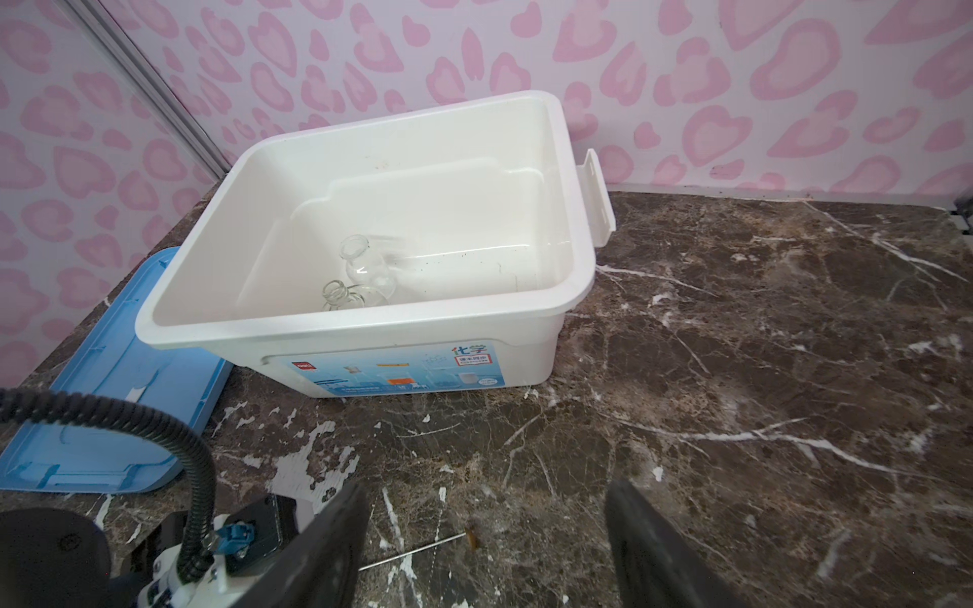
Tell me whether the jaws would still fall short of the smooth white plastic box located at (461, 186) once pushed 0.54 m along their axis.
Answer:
nope
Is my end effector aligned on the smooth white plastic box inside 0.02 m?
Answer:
nope
